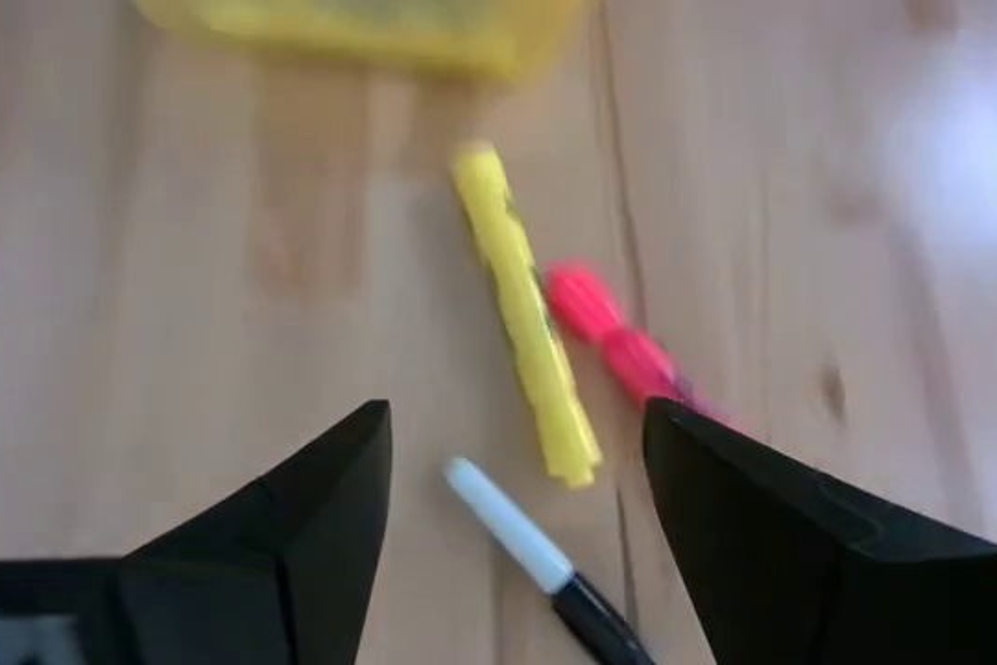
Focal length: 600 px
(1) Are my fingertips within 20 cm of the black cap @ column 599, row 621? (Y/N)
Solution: Y
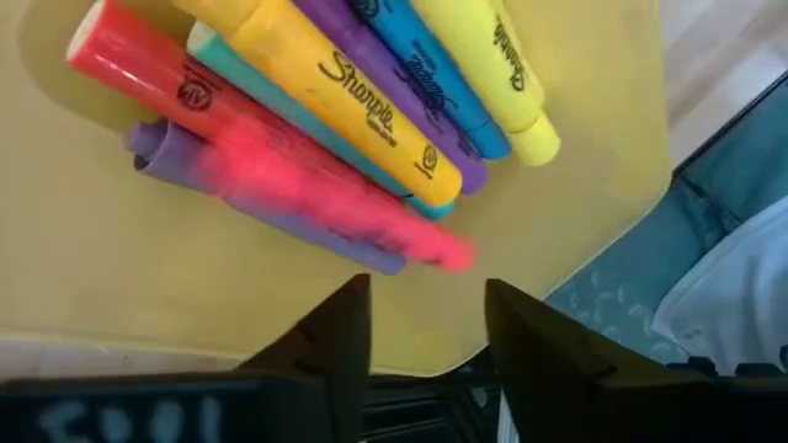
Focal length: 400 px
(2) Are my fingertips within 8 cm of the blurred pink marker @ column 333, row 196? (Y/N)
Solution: Y
